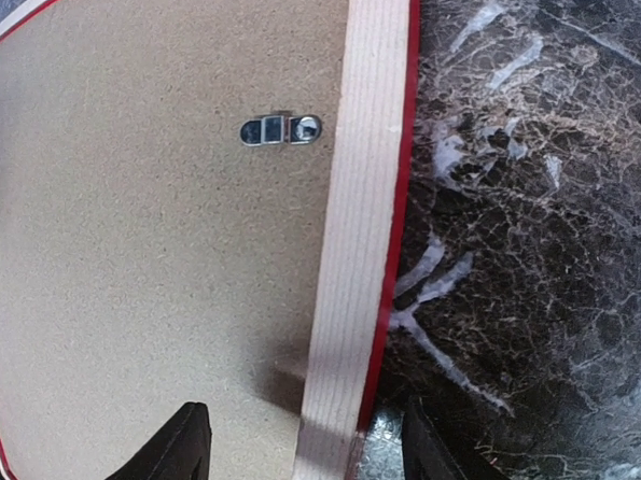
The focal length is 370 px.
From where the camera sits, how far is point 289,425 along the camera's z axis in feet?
0.34

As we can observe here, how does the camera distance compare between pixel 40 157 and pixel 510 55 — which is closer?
pixel 510 55

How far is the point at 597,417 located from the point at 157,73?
186 millimetres

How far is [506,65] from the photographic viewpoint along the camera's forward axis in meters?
0.09

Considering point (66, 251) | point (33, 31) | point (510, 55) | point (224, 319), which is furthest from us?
point (33, 31)

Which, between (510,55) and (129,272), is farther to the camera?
(129,272)

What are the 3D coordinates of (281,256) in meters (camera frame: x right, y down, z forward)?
(-0.011, 0.005, 0.102)

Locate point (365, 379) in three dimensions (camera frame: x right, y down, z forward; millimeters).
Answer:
(11, 34, 87)

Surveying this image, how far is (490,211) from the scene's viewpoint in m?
0.09

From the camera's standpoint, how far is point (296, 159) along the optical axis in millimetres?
99

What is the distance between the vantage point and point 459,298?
0.316ft

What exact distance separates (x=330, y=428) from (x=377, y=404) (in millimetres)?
22

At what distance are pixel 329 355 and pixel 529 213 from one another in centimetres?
6.5

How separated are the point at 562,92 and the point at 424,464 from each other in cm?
10.5

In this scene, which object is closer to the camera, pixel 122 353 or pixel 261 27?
pixel 261 27

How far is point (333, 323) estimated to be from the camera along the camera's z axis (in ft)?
0.29

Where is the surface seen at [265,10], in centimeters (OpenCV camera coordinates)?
(-1.7, -7.3, 10.0)

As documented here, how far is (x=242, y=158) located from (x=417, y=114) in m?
0.05

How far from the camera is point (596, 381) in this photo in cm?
8.1

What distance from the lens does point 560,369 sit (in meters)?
0.09

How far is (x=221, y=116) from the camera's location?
10.7 cm

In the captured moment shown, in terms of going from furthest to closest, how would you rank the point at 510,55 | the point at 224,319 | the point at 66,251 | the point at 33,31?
1. the point at 33,31
2. the point at 66,251
3. the point at 224,319
4. the point at 510,55

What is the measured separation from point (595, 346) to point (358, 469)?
0.277 feet
